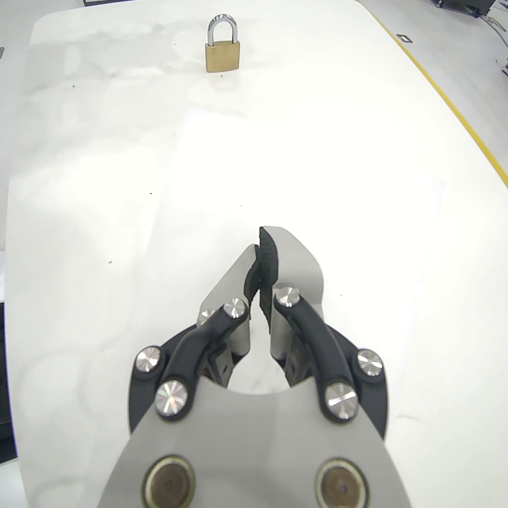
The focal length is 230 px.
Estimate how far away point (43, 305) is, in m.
0.186
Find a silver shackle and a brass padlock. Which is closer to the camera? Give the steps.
Silver shackle: at (218, 18), depth ≈ 25.0 cm
Brass padlock: at (222, 53), depth ≈ 28.4 cm
Comparison: 25.0 < 28.4
Closer: silver shackle
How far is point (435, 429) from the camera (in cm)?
18.0
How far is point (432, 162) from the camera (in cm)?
29.0
